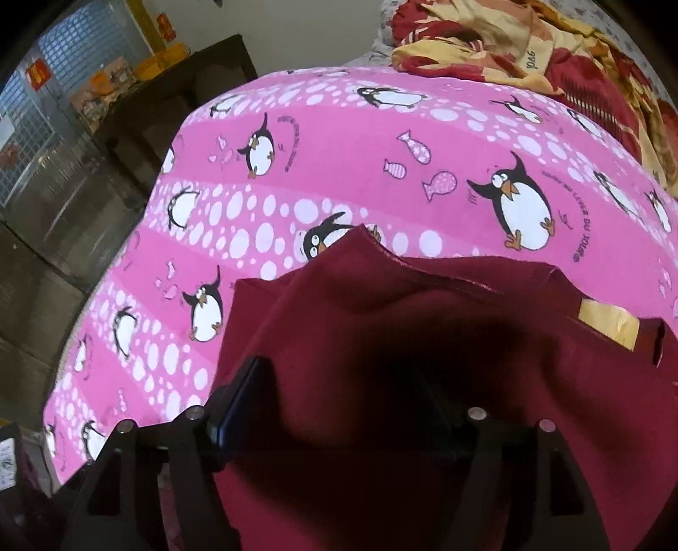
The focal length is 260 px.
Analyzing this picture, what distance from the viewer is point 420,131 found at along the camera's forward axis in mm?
130

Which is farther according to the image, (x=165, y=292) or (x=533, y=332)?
(x=165, y=292)

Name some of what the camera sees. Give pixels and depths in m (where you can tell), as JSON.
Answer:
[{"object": "metal grille", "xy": [40, 130]}, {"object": "maroon garment", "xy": [424, 331], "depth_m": 0.104}]

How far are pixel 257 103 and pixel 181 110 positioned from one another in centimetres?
211.2

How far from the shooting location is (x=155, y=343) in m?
0.18

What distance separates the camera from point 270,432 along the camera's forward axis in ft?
0.36

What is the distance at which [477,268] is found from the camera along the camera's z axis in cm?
11.0

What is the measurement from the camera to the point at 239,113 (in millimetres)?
202

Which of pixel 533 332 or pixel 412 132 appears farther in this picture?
pixel 412 132

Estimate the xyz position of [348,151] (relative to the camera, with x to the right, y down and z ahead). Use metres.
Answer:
(0.009, -0.090, 0.149)

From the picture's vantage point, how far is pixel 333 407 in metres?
0.10

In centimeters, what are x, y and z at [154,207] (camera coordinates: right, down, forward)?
(-23.0, -10.8, 26.2)

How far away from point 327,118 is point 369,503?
22.8cm

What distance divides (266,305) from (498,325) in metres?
0.12

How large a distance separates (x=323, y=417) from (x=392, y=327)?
0.05 meters

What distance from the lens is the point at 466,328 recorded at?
0.10m

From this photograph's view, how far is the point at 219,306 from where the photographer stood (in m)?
0.18

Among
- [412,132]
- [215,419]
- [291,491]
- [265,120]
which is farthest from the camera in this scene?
[265,120]
